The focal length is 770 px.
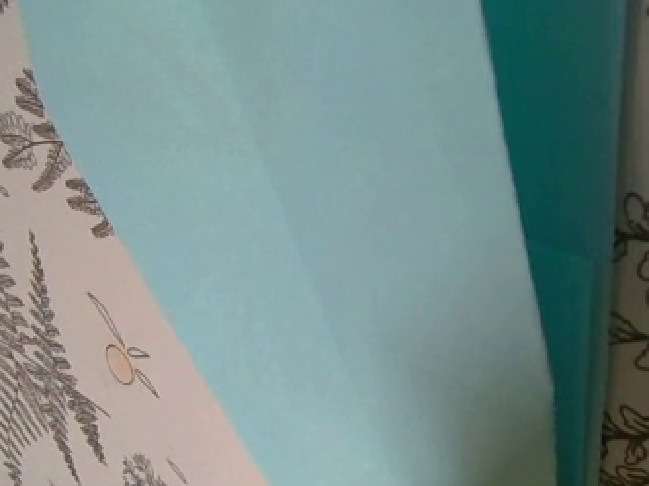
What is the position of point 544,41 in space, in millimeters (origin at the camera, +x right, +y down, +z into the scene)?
(18, -16, 61)

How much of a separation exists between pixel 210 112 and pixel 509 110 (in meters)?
0.044

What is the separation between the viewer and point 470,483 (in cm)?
8.2

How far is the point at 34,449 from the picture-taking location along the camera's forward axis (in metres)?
0.193

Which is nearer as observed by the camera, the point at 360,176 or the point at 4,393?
the point at 360,176

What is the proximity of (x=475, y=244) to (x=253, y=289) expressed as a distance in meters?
0.040

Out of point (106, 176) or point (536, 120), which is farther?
point (106, 176)

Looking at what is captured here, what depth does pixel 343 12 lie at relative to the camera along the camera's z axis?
76mm

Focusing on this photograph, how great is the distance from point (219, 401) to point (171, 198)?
1.24 inches

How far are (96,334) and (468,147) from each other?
97 mm

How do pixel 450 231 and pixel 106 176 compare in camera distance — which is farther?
pixel 106 176

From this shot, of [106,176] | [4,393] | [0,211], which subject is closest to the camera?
[106,176]

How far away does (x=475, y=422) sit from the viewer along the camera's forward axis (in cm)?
7.8

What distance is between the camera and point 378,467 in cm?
9.3

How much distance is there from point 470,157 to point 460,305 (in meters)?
0.015

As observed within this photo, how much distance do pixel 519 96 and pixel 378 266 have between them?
0.085 ft

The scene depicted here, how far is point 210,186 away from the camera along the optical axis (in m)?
0.102

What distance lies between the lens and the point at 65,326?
0.508 ft

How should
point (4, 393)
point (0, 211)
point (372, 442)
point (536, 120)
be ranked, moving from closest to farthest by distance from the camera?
point (536, 120) < point (372, 442) < point (0, 211) < point (4, 393)

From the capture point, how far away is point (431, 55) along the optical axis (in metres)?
0.069

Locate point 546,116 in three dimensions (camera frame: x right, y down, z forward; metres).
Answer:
(0.019, -0.011, 0.063)

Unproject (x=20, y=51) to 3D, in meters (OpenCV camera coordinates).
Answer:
(-0.048, -0.030, 0.133)

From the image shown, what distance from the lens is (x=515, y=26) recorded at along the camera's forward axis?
0.207 ft
